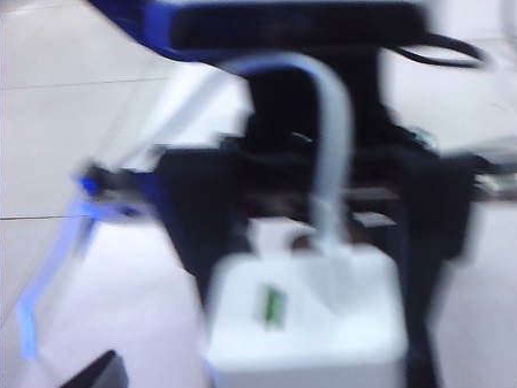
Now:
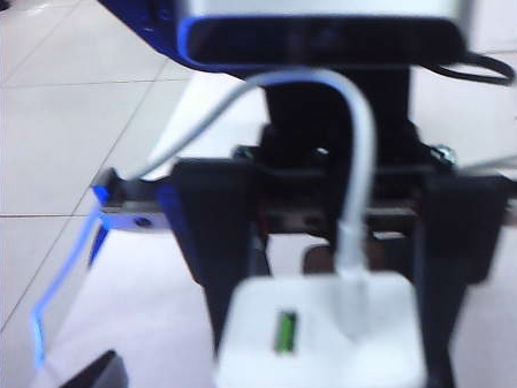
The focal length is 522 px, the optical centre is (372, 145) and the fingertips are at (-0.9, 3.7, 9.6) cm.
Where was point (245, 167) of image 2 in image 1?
[226, 153]
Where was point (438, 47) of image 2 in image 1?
[400, 28]
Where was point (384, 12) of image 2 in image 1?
out of view
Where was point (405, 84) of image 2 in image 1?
[374, 67]
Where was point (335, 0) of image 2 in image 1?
out of view
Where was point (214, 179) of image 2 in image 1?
[196, 165]
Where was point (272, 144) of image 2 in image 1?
[254, 133]
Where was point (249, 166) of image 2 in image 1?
[230, 152]
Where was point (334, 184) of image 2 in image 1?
[308, 163]
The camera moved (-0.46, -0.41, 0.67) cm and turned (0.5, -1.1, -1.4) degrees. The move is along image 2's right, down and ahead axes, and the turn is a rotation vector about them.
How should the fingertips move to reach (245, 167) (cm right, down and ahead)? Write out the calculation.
In image 1: (226, 153)
Lens distortion: small
Without the rotation = (226, 153) rotated by (-0.5, 1.1, 1.4) degrees = (237, 154)
Disparity in y = 154 - 167 = -13 px
Pixels from centre = 154 - 145 = 9 px
Depth = (focal length · move down - pixels from centre · move ahead) / disparity = (522 · (-0.41) - 9 · 0.67) / (-13) = (-214.02 - 6.03) / (-13) = -220.05 / (-13) = 16.9 cm
Right of the camera = (x - centre x) · depth / focal length = (245 - 372) · 16.9 / 522 = -4.1 cm
Down from the camera = (y - centre y) · depth / focal length = (167 - 145) · 16.9 / 522 = 0.7 cm
From the fingertips = (right, down, depth) - fingertips = (-4.1, 0.7, 16.9) - (-0.9, 3.7, 9.6) = (-3.2, -3.0, 7.3) cm
Would closing now pinch that exact spot? no
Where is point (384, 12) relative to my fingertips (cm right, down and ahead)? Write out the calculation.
In image 1: out of view, so can't triangulate
Depth ≈ 11.7 cm
Right of the camera = (x - centre x) · depth / focal length = (384 - 372) · 11.7 / 522 = 0.3 cm
Down from the camera = (y - centre y) · depth / focal length = (12 - 145) · 11.7 / 522 = -3.0 cm
From the fingertips = (right, down, depth) - fingertips = (0.3, -3.0, 11.7) - (-0.9, 3.7, 9.6) = (1.2, -6.7, 2.1) cm
Would closing now pinch that exact spot? no
